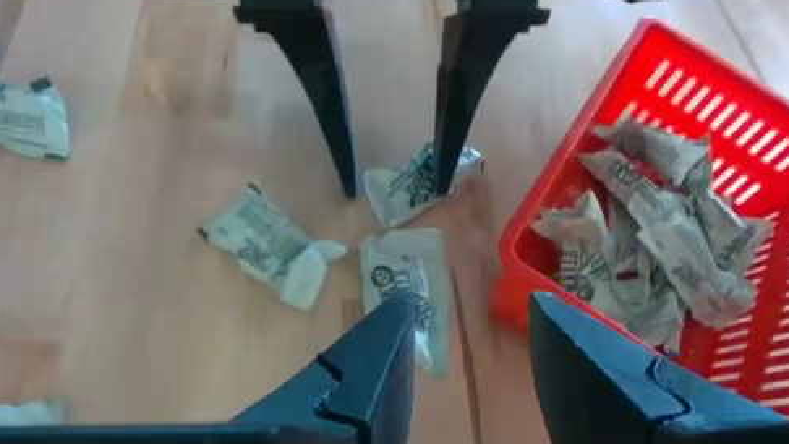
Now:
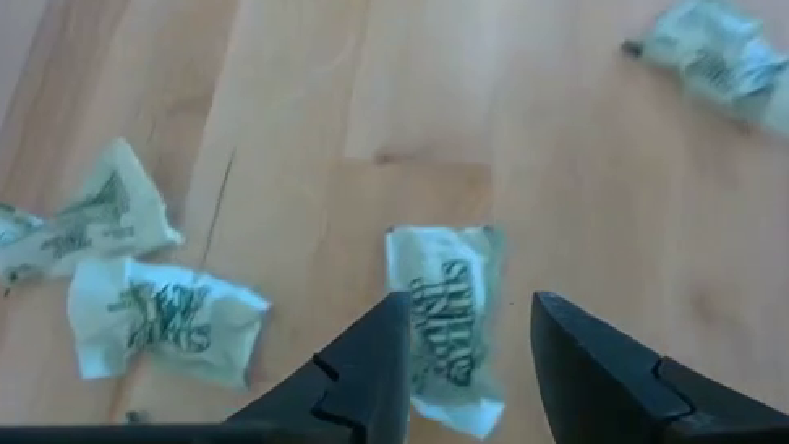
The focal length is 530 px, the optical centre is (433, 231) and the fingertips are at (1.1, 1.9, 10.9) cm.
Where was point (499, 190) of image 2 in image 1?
[68, 366]
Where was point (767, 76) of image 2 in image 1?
[287, 261]
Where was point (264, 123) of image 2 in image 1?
out of view
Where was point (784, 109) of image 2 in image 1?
[295, 285]
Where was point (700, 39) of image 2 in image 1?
[247, 230]
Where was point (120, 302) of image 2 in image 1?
out of view
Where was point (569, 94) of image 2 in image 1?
[146, 273]
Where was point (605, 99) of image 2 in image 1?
[176, 276]
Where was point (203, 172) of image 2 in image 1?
out of view
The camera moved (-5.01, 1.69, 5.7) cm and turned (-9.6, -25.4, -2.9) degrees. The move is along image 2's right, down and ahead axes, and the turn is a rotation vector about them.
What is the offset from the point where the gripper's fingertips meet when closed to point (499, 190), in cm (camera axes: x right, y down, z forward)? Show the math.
In image 1: (68, 366)
Lens distortion: small
With the camera's turn undone = (68, 366) rotated by (9.6, 25.4, 2.9) degrees = (349, 249)
Disparity in x = 349 - 499 = -150 px
Pixels from centre = 349 - 433 = -84 px
Depth = (focal length × move right - pixels from centre × move ahead) / disparity = (530 × (-5.01) - (-84) × 5.7) / (-150) = (-2655.3 - (-478.8)) / (-150) = -2176.5 / (-150) = 14.5 cm
Right of the camera = (x - centre x) × depth / focal length = (499 - 433) × 14.5 / 530 = 1.8 cm
Down from the camera = (y - centre y) × depth / focal length = (190 - 231) × 14.5 / 530 = -1.1 cm
Offset = (right, down, depth) - fingertips = (1.8, -1.1, 14.5) - (1.1, 1.9, 10.9) = (0.7, -3.0, 3.6) cm
Between the fingers? no
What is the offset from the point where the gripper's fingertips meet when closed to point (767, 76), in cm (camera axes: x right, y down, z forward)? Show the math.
In image 1: (287, 261)
Lens distortion: small
With the camera's turn undone = (287, 261) rotated by (9.6, 25.4, 2.9) degrees = (528, 169)
Disparity in x = 528 - 767 = -239 px
Pixels from centre = 528 - 433 = 95 px
Depth = (focal length × move right - pixels from centre × move ahead) / disparity = (530 × (-5.01) - 95 × 5.7) / (-239) = (-2655.3 - 541.5) / (-239) = -3196.8 / (-239) = 13.4 cm
Right of the camera = (x - centre x) × depth / focal length = (767 - 433) × 13.4 / 530 = 8.4 cm
Down from the camera = (y - centre y) × depth / focal length = (76 - 231) × 13.4 / 530 = -3.9 cm
Offset = (right, down, depth) - fingertips = (8.4, -3.9, 13.4) - (1.1, 1.9, 10.9) = (7.3, -5.8, 2.5) cm
Between the fingers? no
